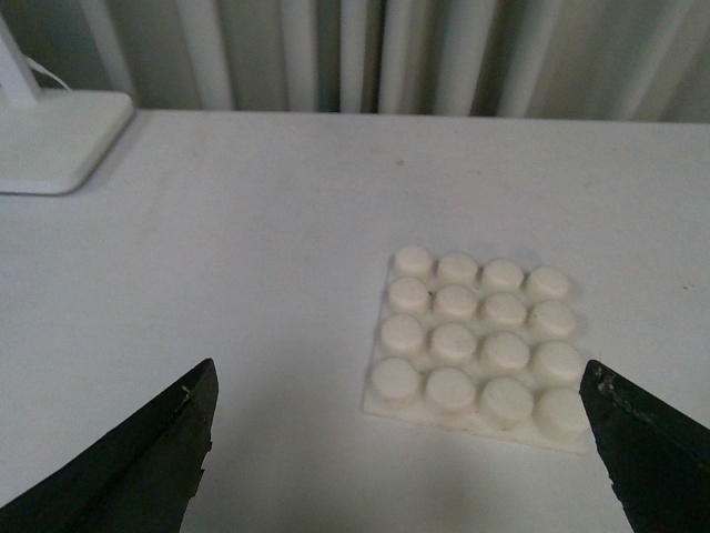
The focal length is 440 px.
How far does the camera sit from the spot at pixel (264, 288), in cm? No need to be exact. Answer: 32 centimetres
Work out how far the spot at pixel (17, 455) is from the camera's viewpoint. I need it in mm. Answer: 238 millimetres
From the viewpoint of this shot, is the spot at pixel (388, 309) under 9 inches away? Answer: No
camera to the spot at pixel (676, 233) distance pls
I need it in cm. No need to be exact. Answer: 37 centimetres
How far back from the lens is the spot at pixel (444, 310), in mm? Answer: 302 millimetres
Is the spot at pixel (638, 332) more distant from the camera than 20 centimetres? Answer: Yes
